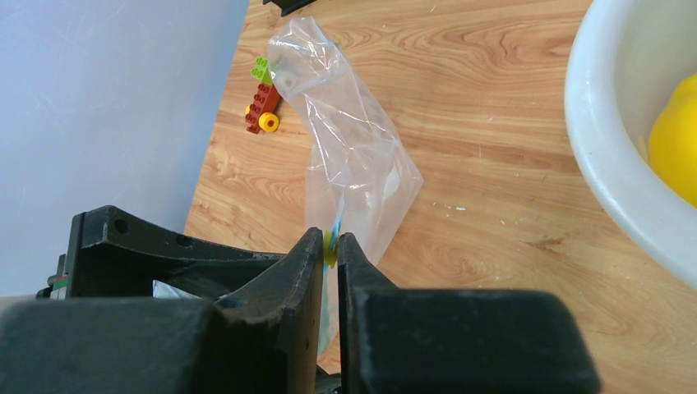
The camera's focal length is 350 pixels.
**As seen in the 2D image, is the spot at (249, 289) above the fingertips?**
No.

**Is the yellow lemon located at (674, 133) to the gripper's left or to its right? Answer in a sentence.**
Measured against the claw, the yellow lemon located at (674, 133) lies right.

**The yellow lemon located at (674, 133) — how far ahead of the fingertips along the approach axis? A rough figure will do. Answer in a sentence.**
The approach depth from the fingertips to the yellow lemon located at (674, 133) is about 0.05 metres.

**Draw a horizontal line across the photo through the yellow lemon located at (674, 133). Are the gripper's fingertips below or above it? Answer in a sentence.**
The gripper's fingertips appear below the yellow lemon located at (674, 133) in the photo.

